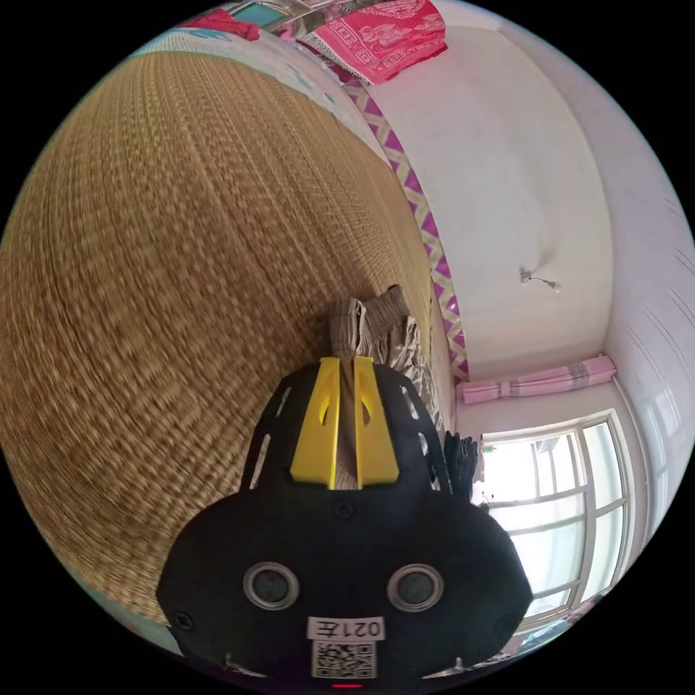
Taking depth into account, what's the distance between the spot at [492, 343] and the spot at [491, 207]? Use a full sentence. The actual distance between the spot at [492, 343] and the spot at [491, 207] is close to 192.3 cm.
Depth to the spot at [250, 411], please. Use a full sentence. The estimated depth of the spot at [250, 411] from the camera is 19.5 cm.
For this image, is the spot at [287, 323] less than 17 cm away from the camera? No.
